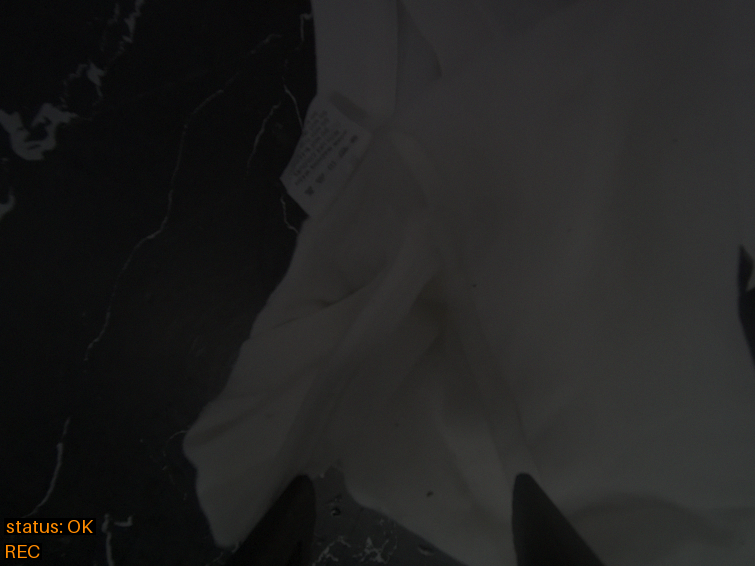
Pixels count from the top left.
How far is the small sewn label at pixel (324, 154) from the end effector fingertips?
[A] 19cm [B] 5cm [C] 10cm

C

